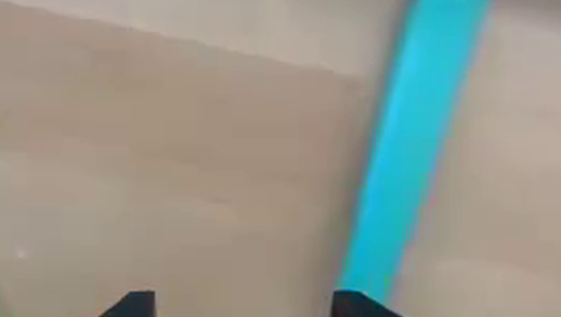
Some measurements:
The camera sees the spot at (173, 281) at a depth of 17 centimeters.
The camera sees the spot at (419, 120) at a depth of 19 centimeters.
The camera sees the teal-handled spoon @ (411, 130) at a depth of 19 centimeters.
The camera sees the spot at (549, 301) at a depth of 18 centimeters.
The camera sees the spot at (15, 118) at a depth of 17 centimeters.
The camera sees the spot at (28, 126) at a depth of 17 centimeters.
